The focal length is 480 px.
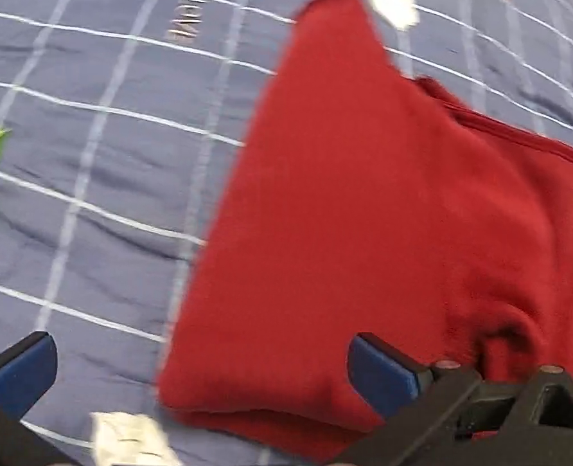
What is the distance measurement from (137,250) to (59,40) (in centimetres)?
17.1

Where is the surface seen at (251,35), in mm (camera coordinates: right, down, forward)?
(-22, -145, 330)

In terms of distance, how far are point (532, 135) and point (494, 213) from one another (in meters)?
0.075

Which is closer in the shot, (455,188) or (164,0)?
(455,188)

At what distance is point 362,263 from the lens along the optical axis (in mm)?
231

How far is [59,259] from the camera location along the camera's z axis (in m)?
0.243

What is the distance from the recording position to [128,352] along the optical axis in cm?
23.5

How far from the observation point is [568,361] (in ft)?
0.838

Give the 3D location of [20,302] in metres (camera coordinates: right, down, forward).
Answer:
(-0.143, 0.039, 0.228)

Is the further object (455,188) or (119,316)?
(455,188)

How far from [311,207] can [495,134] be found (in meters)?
0.169

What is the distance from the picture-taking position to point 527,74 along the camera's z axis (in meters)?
0.386

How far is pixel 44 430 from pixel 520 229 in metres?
0.302

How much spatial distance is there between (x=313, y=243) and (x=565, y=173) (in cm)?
20.4

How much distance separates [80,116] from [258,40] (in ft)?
0.462

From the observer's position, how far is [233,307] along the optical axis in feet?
0.704

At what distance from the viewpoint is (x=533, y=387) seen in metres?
0.088

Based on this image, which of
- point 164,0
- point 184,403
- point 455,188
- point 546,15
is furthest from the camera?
point 546,15

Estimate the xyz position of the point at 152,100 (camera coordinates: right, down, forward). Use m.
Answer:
(-0.084, -0.085, 0.288)

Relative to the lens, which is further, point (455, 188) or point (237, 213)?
point (455, 188)

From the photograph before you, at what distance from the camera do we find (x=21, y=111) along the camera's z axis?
265mm

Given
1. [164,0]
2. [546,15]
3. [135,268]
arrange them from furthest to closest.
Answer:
[546,15], [164,0], [135,268]

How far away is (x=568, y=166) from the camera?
0.975 feet
